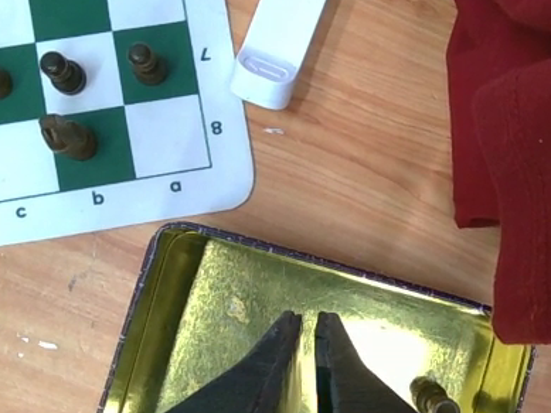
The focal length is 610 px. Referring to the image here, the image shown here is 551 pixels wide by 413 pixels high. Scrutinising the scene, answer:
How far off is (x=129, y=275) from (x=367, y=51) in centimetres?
16.3

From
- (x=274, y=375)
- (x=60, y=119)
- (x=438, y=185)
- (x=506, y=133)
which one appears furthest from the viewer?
(x=438, y=185)

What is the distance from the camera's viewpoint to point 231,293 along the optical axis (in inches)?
11.88

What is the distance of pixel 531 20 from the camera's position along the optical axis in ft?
0.74

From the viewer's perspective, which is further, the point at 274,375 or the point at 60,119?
the point at 60,119

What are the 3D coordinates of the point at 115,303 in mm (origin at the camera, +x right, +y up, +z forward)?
(-77, -48, 303)

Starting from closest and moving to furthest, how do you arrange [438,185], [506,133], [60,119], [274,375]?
[274,375] < [506,133] < [60,119] < [438,185]

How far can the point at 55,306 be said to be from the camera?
303 mm

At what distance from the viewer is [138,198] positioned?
30.6cm

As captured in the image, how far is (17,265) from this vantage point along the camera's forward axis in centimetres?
30.5

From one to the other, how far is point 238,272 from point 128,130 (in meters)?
0.09

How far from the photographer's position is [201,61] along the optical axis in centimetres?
31.1

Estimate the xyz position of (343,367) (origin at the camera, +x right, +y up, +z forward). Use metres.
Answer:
(0.012, -0.028, 0.103)

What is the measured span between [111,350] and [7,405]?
5.5cm

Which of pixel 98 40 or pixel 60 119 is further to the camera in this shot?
pixel 98 40

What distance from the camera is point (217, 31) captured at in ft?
1.02

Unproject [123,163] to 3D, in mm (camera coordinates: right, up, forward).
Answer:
(-73, 20, 307)

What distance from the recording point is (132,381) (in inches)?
11.20

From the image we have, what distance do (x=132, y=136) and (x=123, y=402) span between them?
127 millimetres

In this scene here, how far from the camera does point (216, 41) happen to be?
312 millimetres

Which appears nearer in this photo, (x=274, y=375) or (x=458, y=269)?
(x=274, y=375)

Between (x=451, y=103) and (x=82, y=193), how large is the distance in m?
0.19

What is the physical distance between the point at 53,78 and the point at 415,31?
177mm
